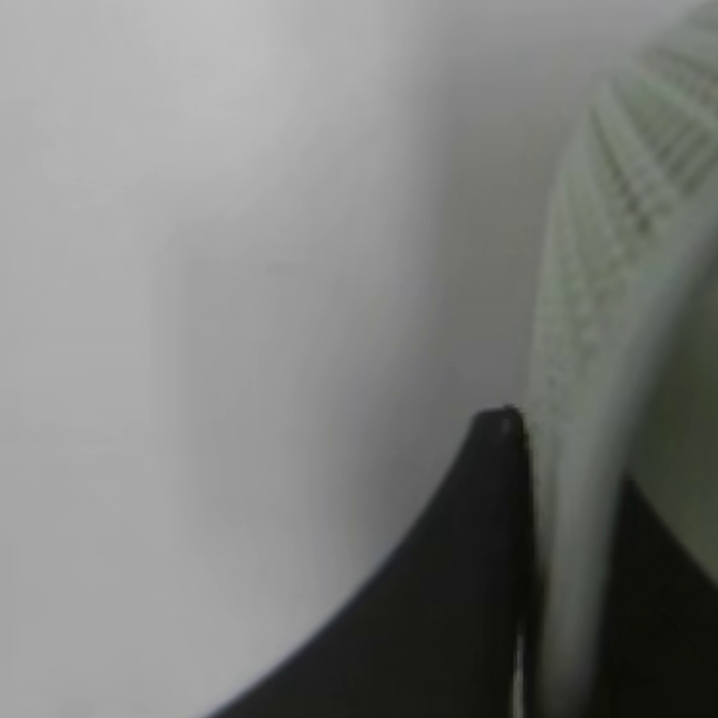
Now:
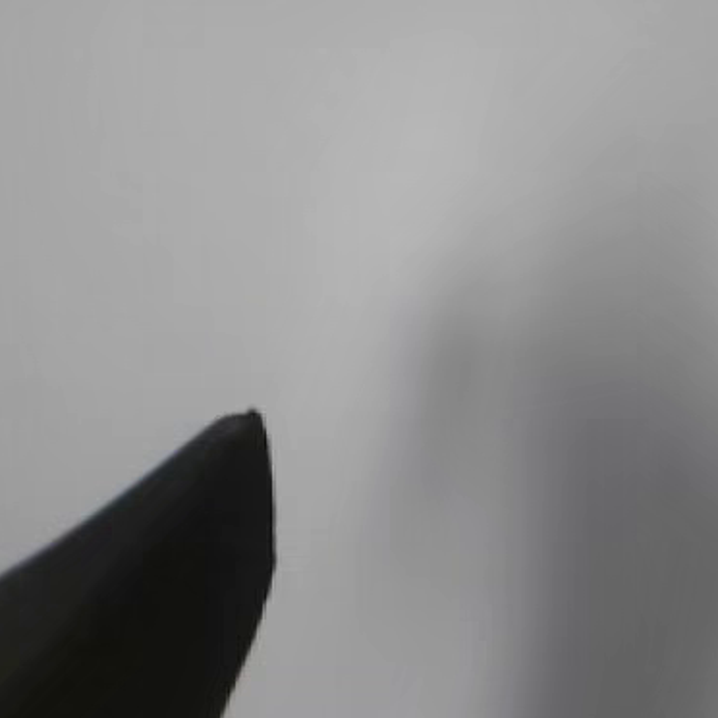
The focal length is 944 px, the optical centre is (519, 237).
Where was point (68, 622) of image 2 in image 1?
on the gripper
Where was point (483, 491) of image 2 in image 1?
out of view
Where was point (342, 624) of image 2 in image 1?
out of view
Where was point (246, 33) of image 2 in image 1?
out of view
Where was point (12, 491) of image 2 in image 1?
out of view
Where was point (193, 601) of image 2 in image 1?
on the gripper
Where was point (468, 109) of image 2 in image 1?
out of view
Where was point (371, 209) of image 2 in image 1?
out of view
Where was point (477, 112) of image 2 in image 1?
out of view
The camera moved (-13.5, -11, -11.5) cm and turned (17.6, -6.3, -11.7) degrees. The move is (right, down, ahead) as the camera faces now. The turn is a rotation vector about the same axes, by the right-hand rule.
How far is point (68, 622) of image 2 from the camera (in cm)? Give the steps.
Same point in image 1: it moves with the camera, so can't triangulate
Depth ≈ 7.4 cm
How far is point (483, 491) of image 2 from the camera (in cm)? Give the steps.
Same point in image 1: out of view, so can't triangulate
Depth ≈ 31.9 cm
